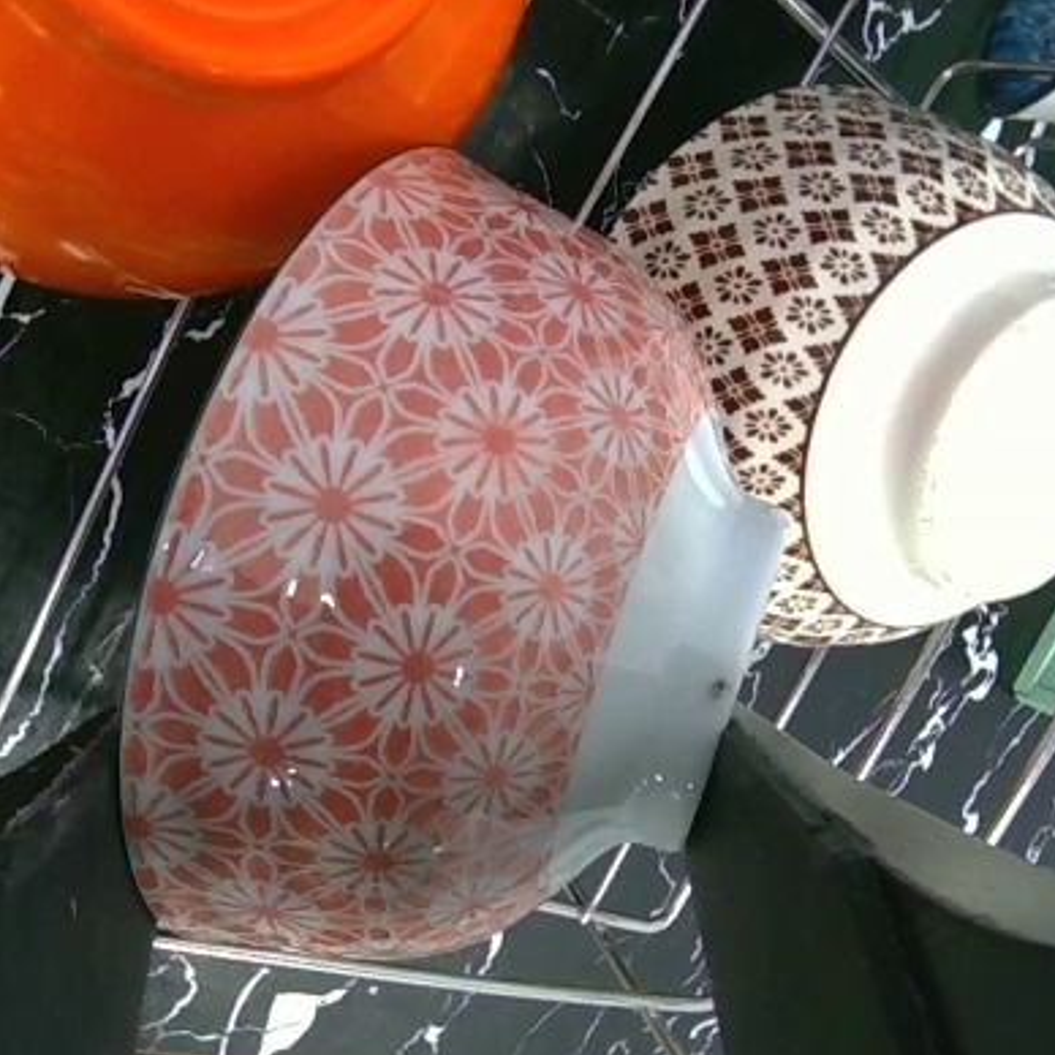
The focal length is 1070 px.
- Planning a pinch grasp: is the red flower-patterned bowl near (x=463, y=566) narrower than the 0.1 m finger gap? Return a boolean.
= True
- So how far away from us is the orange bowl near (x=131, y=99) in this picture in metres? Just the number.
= 0.109
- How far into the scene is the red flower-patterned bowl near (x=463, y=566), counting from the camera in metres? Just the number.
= 0.104
